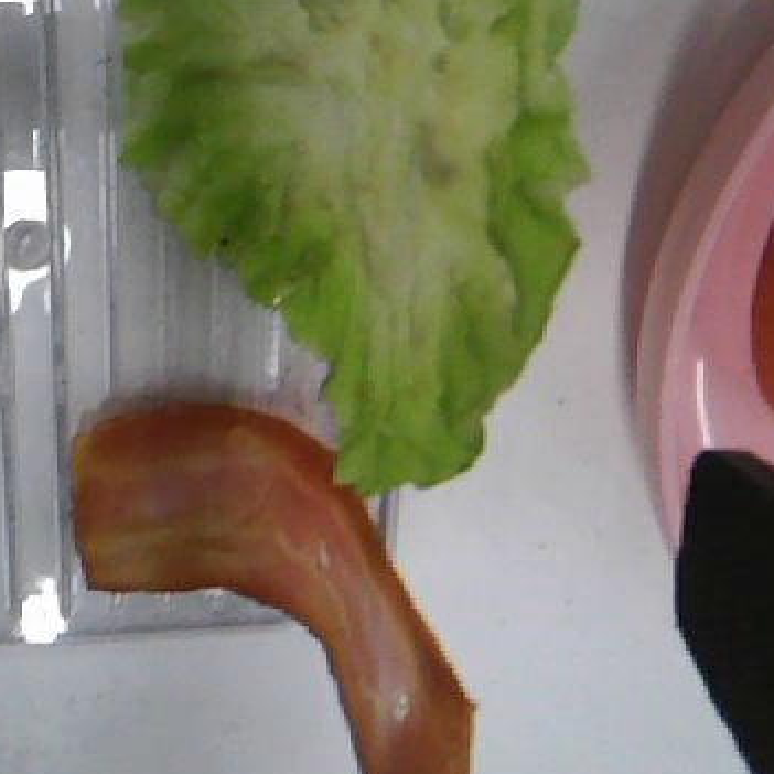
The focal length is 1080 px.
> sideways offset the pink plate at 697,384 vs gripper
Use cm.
right: 9 centimetres
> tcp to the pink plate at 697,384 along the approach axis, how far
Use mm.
approx. 101 millimetres
